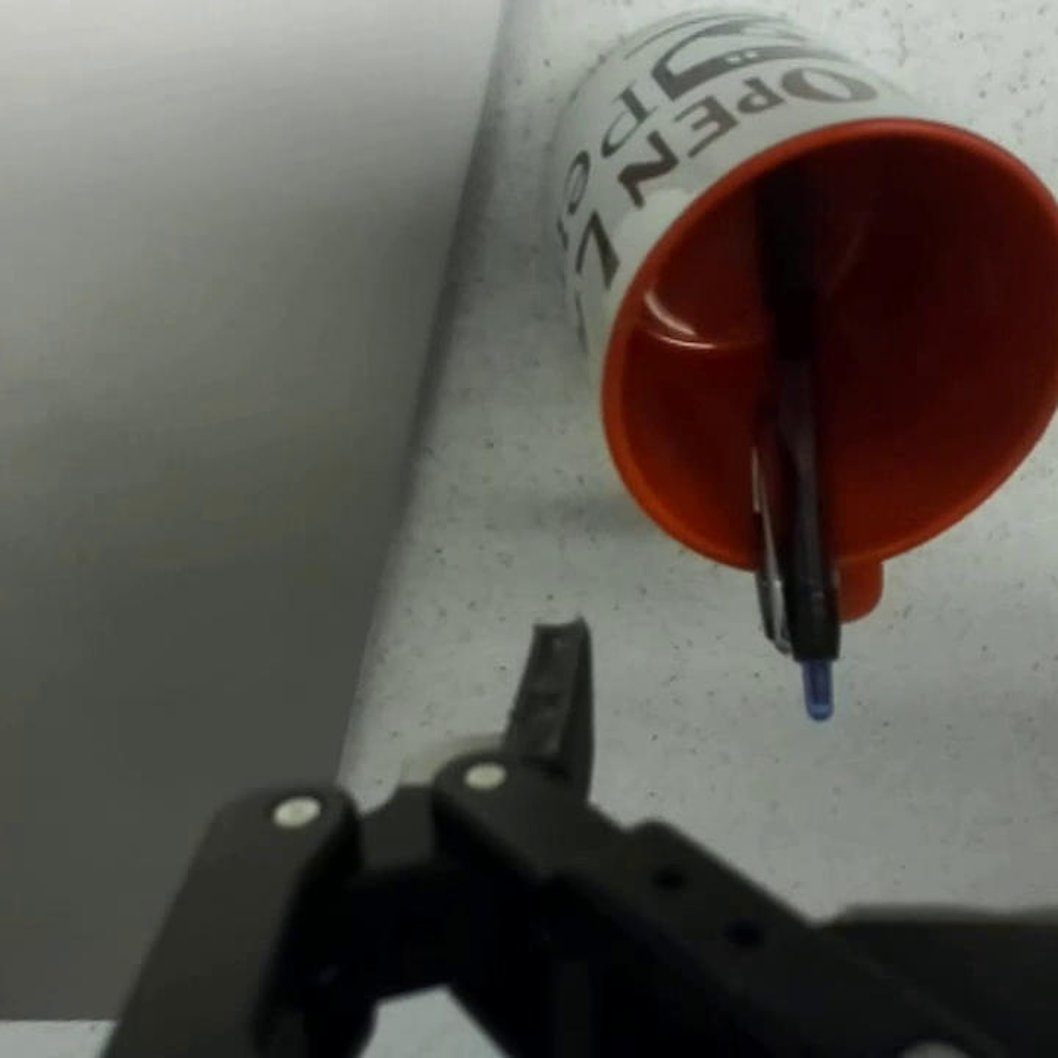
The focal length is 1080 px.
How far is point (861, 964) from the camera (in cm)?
7.9
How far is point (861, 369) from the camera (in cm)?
25.4
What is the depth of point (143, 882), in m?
0.331
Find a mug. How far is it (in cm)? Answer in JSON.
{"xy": [720, 100], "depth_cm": 18.4}
